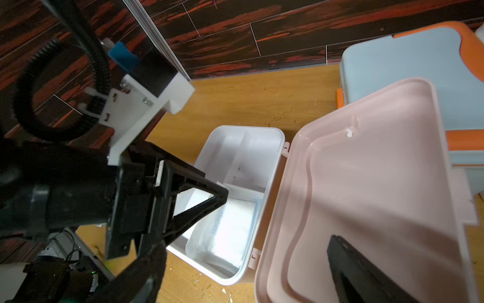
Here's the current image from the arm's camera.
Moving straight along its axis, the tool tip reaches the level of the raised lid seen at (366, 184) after 7.1 cm.
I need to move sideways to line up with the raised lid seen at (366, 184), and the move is 11.6 cm right.
